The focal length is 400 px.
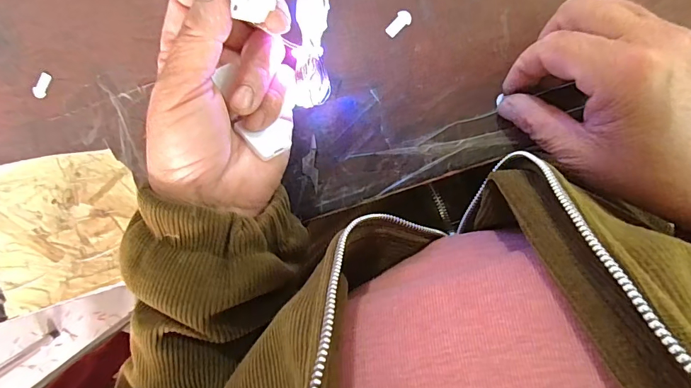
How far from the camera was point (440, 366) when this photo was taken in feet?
0.511

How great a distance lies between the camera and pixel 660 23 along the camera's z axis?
0.183 meters

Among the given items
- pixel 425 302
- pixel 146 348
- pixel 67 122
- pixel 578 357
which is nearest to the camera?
pixel 578 357

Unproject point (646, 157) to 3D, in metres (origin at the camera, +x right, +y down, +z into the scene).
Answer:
(0.135, -0.016, 0.180)

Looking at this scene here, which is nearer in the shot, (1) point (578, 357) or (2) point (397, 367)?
(1) point (578, 357)

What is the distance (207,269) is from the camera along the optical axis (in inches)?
7.56

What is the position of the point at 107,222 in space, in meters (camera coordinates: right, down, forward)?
(-0.168, 0.020, 0.283)

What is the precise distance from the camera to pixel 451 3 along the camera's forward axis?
246 millimetres

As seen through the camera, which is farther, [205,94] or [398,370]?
[205,94]

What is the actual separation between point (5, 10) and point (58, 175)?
0.384ft

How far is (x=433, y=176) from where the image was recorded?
0.257 meters

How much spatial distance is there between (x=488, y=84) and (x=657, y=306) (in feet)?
0.551

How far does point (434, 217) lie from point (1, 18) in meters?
0.332

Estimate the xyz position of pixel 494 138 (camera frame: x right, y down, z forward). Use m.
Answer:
(0.093, -0.035, 0.251)

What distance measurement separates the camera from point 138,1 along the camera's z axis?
0.872 ft

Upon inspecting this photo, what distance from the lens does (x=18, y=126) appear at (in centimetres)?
28.1

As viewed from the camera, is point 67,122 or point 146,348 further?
point 67,122

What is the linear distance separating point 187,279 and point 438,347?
11.9 cm

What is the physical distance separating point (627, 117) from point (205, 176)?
0.633 feet

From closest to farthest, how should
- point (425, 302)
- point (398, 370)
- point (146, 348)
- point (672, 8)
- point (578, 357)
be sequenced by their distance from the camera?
point (578, 357), point (398, 370), point (425, 302), point (146, 348), point (672, 8)

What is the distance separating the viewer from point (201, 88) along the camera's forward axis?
180mm

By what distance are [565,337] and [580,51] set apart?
0.128 meters

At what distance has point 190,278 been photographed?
19.2 centimetres
